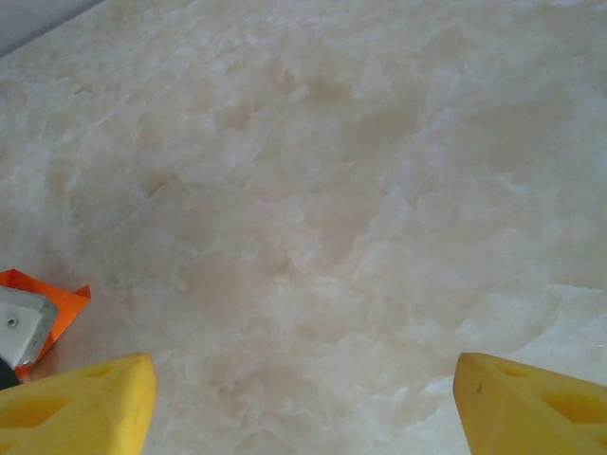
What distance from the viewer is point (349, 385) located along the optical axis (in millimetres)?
215

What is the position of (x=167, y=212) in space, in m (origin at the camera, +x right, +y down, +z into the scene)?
(-0.110, -0.015, 0.302)

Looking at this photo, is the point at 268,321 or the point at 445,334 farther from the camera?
the point at 268,321

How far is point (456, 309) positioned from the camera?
0.20 meters

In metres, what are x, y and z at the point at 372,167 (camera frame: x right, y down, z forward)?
(0.045, -0.042, 0.245)

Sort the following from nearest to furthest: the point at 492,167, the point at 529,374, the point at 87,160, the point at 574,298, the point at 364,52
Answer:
the point at 529,374 → the point at 574,298 → the point at 492,167 → the point at 364,52 → the point at 87,160

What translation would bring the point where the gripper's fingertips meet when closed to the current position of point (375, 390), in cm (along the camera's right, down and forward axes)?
(4.0, 5.4, 11.6)

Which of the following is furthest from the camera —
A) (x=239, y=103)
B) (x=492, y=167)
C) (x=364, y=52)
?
(x=239, y=103)

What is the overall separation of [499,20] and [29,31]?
55.3cm

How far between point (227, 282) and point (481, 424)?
205 mm

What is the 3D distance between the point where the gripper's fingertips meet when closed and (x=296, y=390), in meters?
0.15

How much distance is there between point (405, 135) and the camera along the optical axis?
0.24 m

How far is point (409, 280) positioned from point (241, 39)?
0.25 meters

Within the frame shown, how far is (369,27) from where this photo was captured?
27.3cm

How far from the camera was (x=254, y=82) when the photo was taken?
0.30 m

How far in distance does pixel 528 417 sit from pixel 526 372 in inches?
0.64

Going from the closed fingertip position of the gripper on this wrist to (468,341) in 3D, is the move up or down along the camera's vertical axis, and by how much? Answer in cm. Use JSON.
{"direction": "down", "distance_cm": 2.4}

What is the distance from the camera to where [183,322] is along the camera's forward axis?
0.27 m

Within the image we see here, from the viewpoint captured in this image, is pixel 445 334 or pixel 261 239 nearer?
pixel 445 334

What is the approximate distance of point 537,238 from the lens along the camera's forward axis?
0.20 metres

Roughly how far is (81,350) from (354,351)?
22.7 centimetres

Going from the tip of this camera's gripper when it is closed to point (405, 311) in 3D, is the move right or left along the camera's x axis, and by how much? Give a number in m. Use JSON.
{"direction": "right", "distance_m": 0.058}

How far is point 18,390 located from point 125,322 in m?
0.24

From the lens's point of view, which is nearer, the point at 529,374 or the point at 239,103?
the point at 529,374

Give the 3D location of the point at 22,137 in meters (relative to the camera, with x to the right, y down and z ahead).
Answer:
(-0.315, -0.105, 0.413)

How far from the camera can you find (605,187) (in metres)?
0.19

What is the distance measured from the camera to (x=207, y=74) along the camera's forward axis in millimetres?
325
